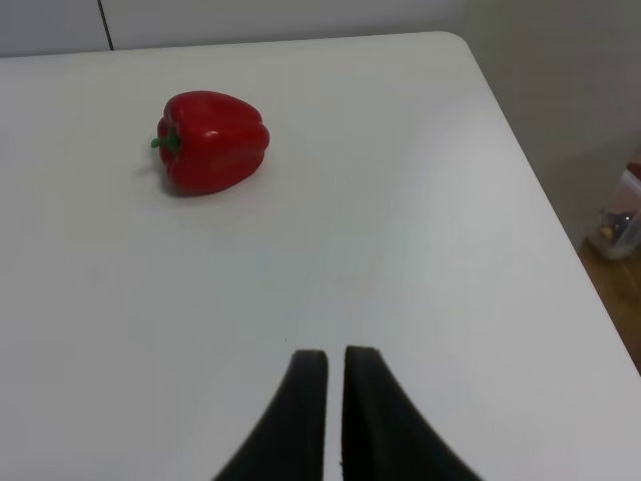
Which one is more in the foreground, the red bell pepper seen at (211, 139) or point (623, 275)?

the red bell pepper seen at (211, 139)

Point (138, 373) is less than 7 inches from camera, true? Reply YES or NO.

NO

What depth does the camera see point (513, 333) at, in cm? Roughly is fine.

44 centimeters

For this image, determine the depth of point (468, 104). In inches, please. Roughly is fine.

24 inches

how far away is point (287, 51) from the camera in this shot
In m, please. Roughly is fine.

0.67 meters

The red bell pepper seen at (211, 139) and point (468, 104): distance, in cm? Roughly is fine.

28 centimeters

